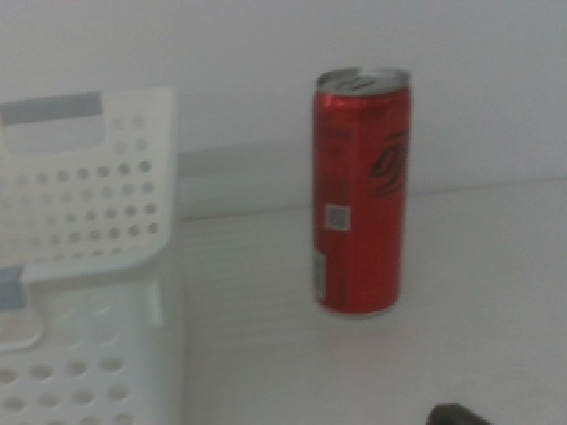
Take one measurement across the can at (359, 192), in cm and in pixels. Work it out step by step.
Actual span ≈ 5.3 cm
Opposite edges: (313, 192), (405, 192)
Span in the image = 405 - 313 = 92 px
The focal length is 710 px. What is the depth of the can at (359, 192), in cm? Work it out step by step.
Distance from the camera = focal length · actual span / span in the image = 710 · 5.3 / 92 = 40.9 cm
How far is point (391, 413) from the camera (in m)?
0.386
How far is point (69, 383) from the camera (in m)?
0.278
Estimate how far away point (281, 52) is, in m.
0.567
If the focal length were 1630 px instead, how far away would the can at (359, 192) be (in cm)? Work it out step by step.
Distance from the camera = focal length · actual span / span in the image = 1630 · 5.3 / 92 = 93.9 cm
